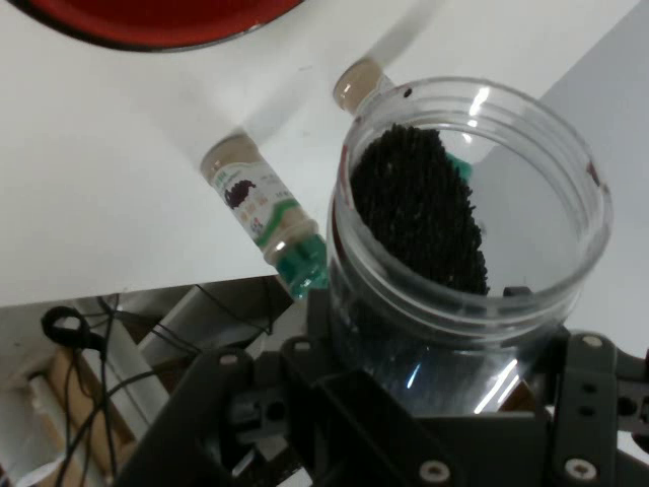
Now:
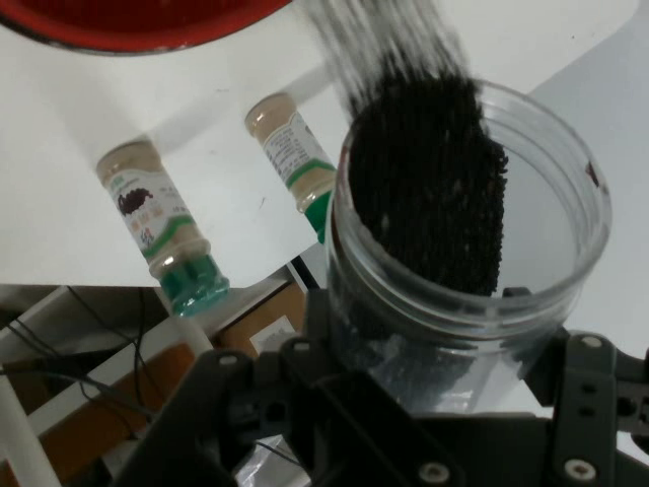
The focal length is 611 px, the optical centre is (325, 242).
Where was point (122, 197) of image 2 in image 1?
[227, 191]
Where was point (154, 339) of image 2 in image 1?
[284, 327]
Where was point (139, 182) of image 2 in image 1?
[241, 174]
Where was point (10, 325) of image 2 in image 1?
[154, 329]
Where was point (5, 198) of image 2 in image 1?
[124, 210]
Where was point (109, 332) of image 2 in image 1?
[242, 324]
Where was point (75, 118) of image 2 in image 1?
[172, 122]
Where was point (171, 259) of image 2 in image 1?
[282, 243]
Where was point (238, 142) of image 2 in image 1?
[330, 118]
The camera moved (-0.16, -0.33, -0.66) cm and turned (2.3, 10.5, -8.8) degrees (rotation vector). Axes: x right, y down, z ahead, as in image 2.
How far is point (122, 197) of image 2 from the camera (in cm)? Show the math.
Match in image 1: (227, 191)
Lens distortion: small
With the camera's turn undone = (227, 191) rotated by (-2.3, -10.5, 8.8) degrees = (116, 190)
Parallax in y = 190 − 197 = -7 px, too small to triangulate
Depth ≈ 35.5 cm
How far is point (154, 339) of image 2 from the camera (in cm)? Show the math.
Match in image 1: (284, 327)
Lens distortion: small
With the camera's turn undone = (284, 327) rotated by (-2.3, -10.5, 8.8) degrees = (153, 339)
Parallax in x = 153 − 154 = -1 px, too small to triangulate
Depth ≈ 115.8 cm
